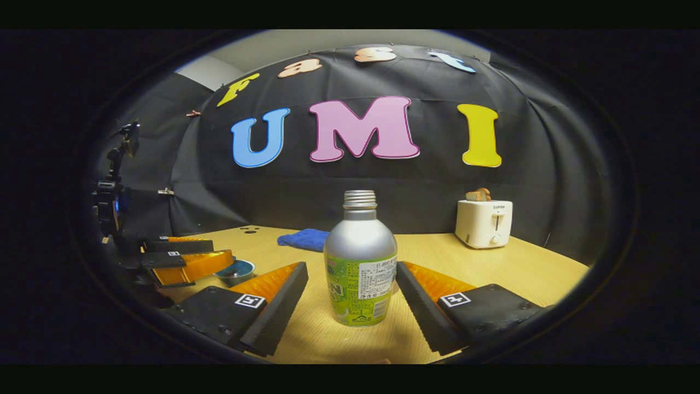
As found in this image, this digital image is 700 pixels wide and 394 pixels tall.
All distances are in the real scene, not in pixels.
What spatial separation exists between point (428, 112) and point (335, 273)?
61.7 centimetres

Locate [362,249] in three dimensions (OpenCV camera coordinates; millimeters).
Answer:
(8, 41, 127)

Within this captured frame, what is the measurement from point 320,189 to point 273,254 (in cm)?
30.2

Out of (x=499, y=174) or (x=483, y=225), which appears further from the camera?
(x=499, y=174)

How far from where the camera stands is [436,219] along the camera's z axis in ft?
1.900

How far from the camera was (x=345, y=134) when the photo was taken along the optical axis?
21.71 inches

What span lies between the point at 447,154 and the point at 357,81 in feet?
1.454

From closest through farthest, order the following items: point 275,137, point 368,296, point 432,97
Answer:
point 368,296, point 432,97, point 275,137

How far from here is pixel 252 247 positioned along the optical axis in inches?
19.08

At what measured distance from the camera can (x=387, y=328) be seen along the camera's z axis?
152mm

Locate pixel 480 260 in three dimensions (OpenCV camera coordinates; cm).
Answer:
(31.0, 15.9, 31.2)

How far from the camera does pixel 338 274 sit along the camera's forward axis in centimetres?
13.4

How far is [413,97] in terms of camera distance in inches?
19.18

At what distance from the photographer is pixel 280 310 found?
0.078 metres

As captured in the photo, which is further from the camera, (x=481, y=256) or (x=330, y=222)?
(x=330, y=222)

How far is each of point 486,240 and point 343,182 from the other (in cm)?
50.2

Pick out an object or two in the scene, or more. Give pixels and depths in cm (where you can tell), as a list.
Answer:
- white toaster [484,221]: 36.1 cm
- teacup [236,270]
- silver water bottle [360,262]

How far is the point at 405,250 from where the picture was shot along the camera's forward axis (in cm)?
46.1
